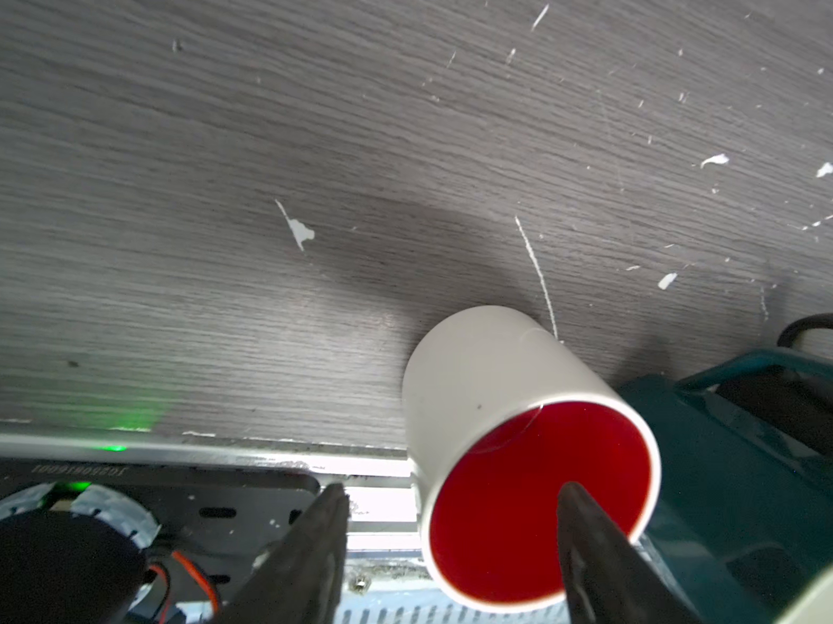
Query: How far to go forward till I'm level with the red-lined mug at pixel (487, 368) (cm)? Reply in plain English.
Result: Approx. 3.8 centimeters.
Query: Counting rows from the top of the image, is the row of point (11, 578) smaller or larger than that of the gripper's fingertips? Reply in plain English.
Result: The row number is larger for point (11, 578).
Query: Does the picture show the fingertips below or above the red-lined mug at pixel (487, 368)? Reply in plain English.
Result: The fingertips appear below the red-lined mug at pixel (487, 368) in the picture.
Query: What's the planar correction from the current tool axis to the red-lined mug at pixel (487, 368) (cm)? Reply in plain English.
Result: Correction is 1.4 centimeters right and 1.4 centimeters up.
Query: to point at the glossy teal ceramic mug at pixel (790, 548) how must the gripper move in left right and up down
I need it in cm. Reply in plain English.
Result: The move is 11.6 centimeters right and 3.4 centimeters down.
